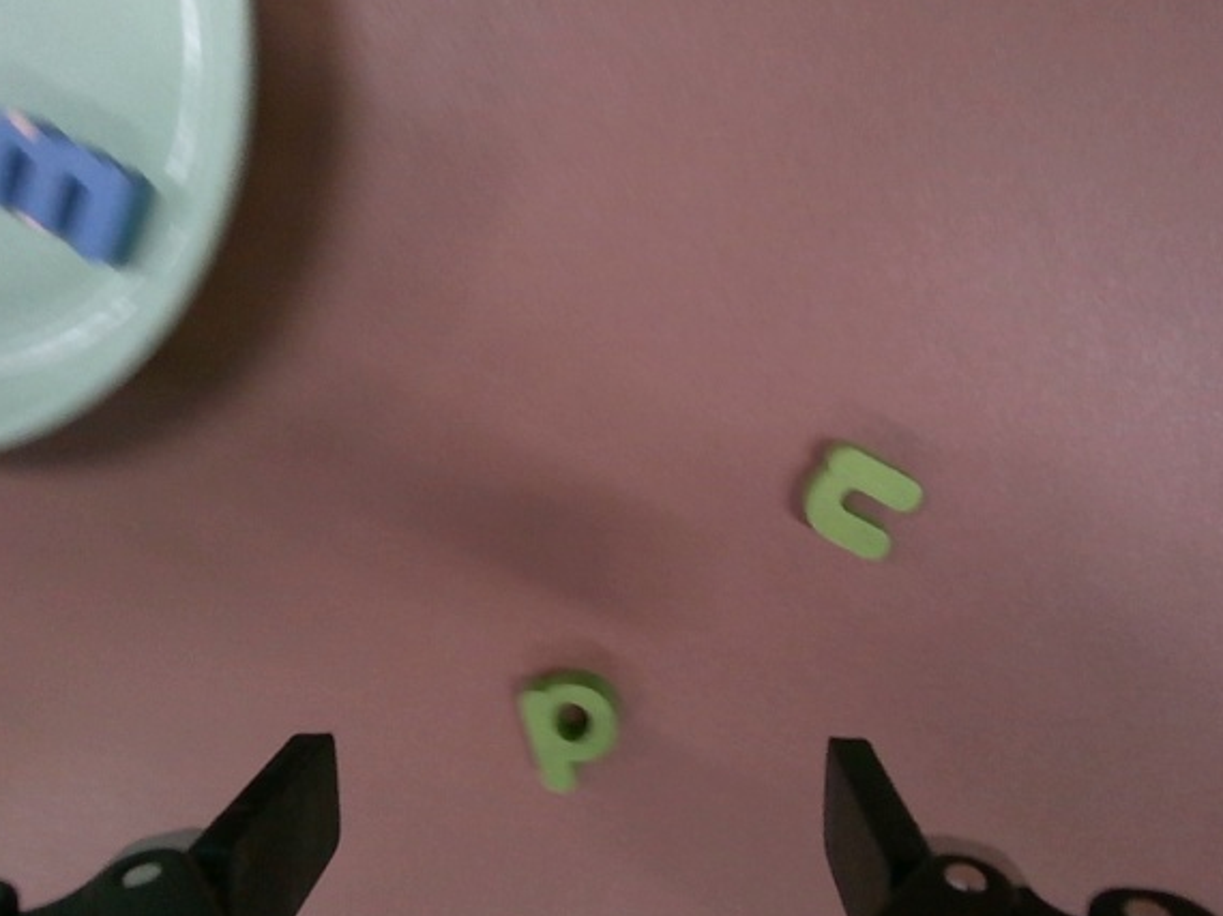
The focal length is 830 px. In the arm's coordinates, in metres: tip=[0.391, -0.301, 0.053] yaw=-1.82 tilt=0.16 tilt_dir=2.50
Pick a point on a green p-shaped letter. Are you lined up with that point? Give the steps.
Green p-shaped letter: pixel (567, 726)
Spot straight below the gripper: (609, 645)
Offset right in the picture ≈ -0.013 m
Offset up in the picture ≈ -0.024 m
Picture right, in the arm's axes = (cos(yaw), sin(yaw)) = (cos(-1.82), sin(-1.82)) = (-0.247, -0.969)
Picture up, in the arm's axes = (-sin(yaw), cos(yaw)) = (0.969, -0.247)
Move = offset right × picture right + offset up × picture up = -0.013 × (-0.247, -0.969) + (-0.024) × (0.969, -0.247) = (-0.020, 0.019) m
Target = tip + move = (0.391, -0.301) + (-0.020, 0.019) = (0.371, -0.282) m
Distance to move = √((-0.020)² + 0.019²) = 0.028 m
Lined up (within 0.02 m)? 0.028 ≥ 0.02, so no
